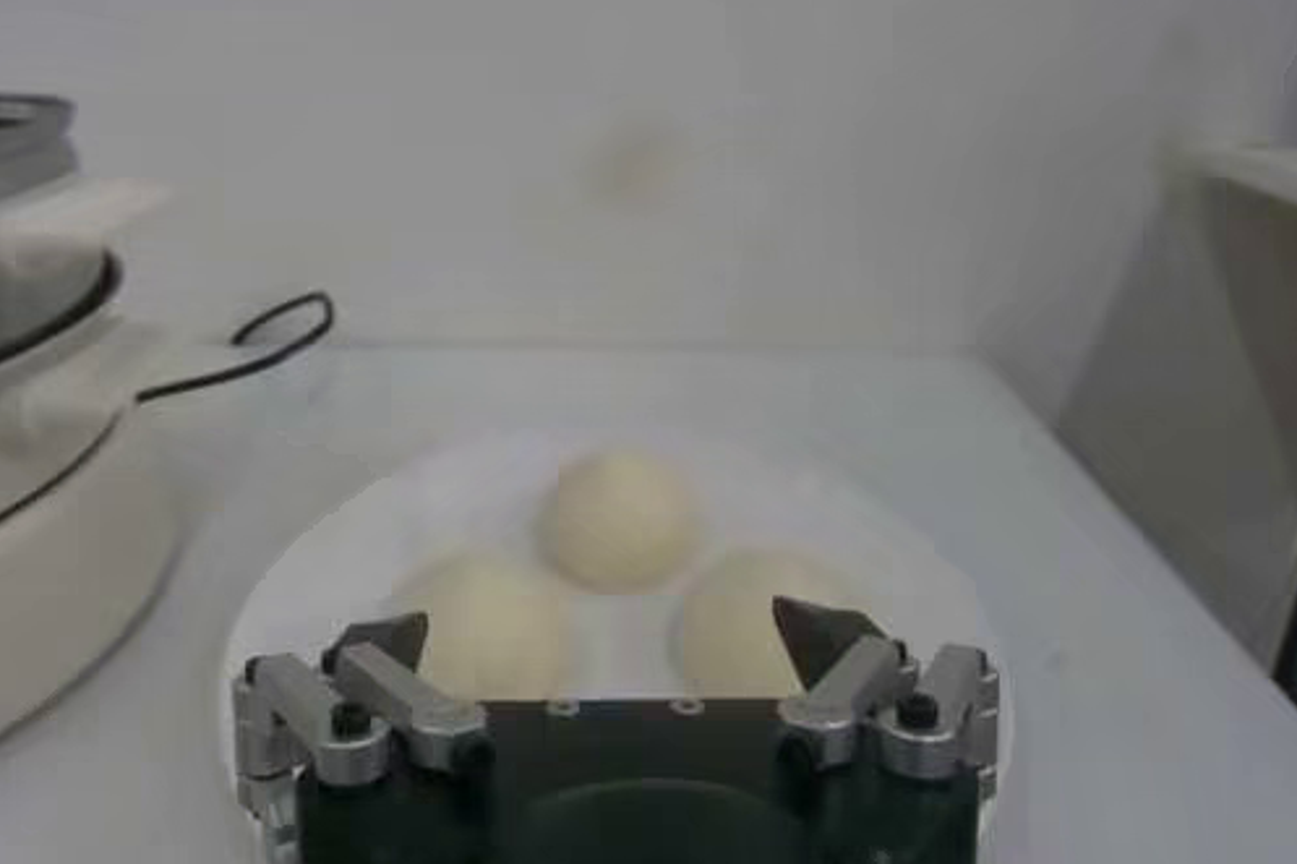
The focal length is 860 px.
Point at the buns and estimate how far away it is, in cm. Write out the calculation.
Position in the image: (619, 515)
Opposite edges: (551, 488), (691, 558)
Size in pixels = √((691 − 551)² + (558 − 488)²) = 157 px
Actual size ≈ 8.3 cm
Distance from the camera = focal length × actual size / size in pixels = 860 × 8.3 / 157 = 45.5 cm
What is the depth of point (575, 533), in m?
0.44
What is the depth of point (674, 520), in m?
0.44
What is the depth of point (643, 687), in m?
0.37
